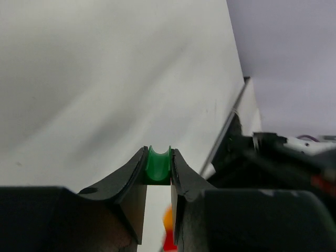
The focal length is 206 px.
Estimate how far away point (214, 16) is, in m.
0.498
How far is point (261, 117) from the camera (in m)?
0.815
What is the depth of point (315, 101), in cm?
66.7
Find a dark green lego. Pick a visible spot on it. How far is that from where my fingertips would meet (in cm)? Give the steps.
Where the fingertips would meet: pixel (159, 151), depth ≈ 14.9 cm
Dark green lego: pixel (158, 166), depth ≈ 11.1 cm
Forward = object depth - fingertip depth = 11.1 - 14.9 = -3.8 cm
Right of the fingertips ≈ 0.1 cm
Down from the fingertips ≈ 0.3 cm
Distance = √(forward² + right² + down²) = √((-3.8)² + 0.1² + 0.3²) = 3.8 cm
